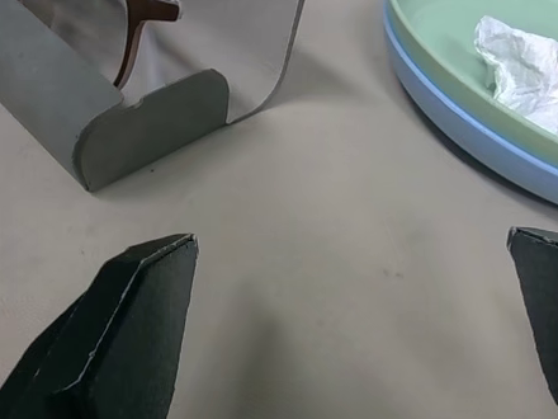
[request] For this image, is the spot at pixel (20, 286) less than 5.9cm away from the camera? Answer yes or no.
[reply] no
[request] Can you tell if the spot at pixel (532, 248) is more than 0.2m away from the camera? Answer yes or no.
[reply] no
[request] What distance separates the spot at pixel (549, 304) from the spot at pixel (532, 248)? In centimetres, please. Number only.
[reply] 1.2
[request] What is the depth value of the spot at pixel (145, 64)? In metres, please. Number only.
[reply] 0.187
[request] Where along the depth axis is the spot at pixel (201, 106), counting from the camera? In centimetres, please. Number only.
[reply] 15.9
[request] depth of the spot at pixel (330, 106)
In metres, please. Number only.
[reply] 0.198
